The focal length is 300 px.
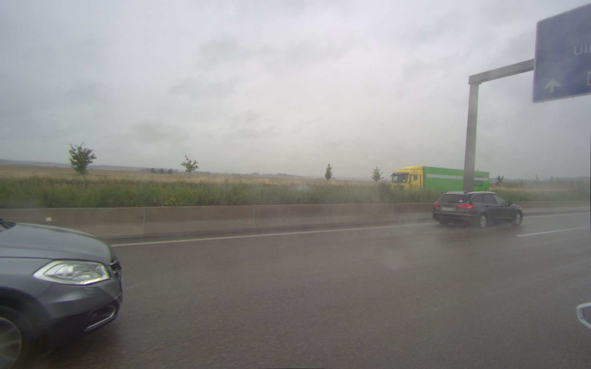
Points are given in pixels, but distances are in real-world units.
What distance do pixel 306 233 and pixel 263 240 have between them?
1836 millimetres

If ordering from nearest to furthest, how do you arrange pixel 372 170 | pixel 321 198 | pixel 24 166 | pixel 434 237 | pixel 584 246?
pixel 584 246 → pixel 434 237 → pixel 321 198 → pixel 24 166 → pixel 372 170

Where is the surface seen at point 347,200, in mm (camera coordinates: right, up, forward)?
(2161, -581, 13052)

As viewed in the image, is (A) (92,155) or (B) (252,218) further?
(A) (92,155)

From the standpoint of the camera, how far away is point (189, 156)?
34714mm

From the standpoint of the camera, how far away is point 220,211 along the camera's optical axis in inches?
402

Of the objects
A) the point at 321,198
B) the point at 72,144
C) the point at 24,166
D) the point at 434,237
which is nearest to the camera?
the point at 434,237

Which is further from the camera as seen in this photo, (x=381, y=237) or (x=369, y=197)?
(x=369, y=197)

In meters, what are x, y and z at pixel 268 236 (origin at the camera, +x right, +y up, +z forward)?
(-0.82, -1.35, 8.67)

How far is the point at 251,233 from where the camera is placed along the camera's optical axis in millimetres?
9144

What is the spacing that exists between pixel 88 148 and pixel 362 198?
27992 mm

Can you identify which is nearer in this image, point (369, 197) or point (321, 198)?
point (321, 198)

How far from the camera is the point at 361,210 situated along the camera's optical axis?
1336 centimetres

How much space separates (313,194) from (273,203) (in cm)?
230

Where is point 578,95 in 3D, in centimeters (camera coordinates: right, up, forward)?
(1337, 418, 1444)

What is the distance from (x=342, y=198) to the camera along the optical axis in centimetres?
1323

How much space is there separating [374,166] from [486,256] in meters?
43.9

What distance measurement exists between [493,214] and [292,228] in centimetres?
850

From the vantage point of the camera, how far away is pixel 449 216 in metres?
11.2

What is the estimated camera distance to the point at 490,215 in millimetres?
12810

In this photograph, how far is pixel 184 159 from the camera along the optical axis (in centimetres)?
3430

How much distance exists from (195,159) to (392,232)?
28958 millimetres

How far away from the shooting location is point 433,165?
1382 inches
